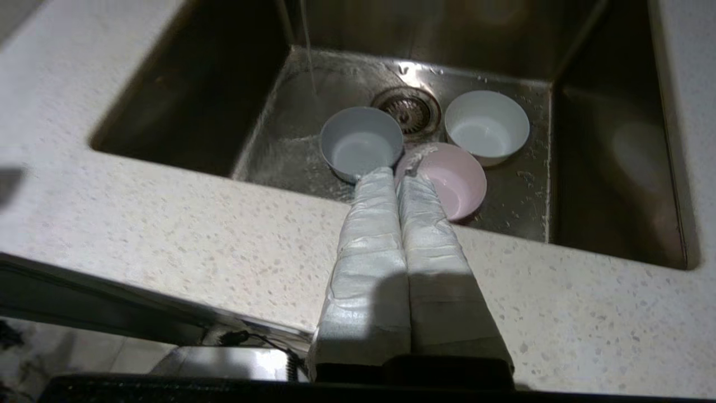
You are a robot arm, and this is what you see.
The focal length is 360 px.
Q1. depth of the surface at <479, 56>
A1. 582 mm

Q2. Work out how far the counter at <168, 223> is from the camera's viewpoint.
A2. 272 mm

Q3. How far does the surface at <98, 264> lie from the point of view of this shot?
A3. 259 mm

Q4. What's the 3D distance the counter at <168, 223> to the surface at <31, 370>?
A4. 1136 mm

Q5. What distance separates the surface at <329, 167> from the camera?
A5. 537 mm

